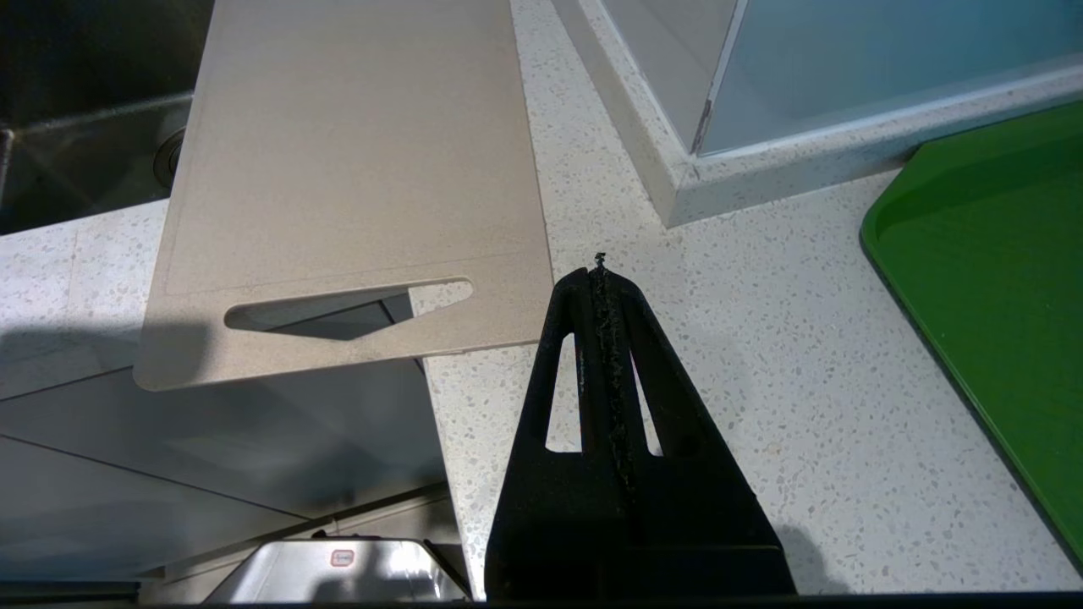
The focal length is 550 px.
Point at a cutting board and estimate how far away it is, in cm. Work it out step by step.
Position in the image: (355, 161)
Edge pixels: (170, 198), (532, 152)
Apparent span = √((532 - 170)² + (198 - 152)²) = 365 px
Physical span ≈ 25.6 cm
Depth = focal length · physical span / apparent span = 550 · 25.6 / 365 = 38.6 cm
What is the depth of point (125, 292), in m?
0.352
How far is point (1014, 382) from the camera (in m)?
0.304
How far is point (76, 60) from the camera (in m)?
0.673
